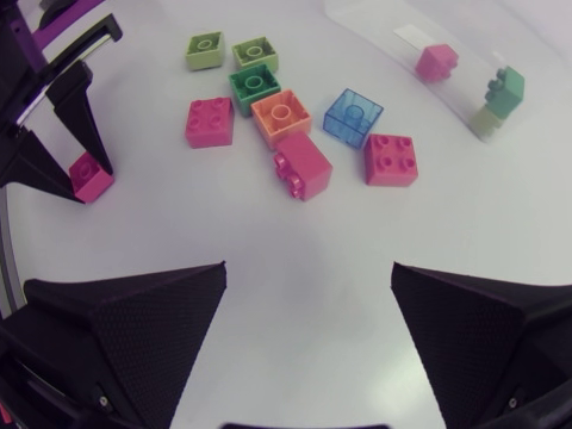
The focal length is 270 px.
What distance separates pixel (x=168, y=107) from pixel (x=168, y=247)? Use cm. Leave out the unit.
12.0
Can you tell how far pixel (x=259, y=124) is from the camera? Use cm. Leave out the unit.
18.1
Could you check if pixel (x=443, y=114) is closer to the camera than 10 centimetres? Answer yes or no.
No
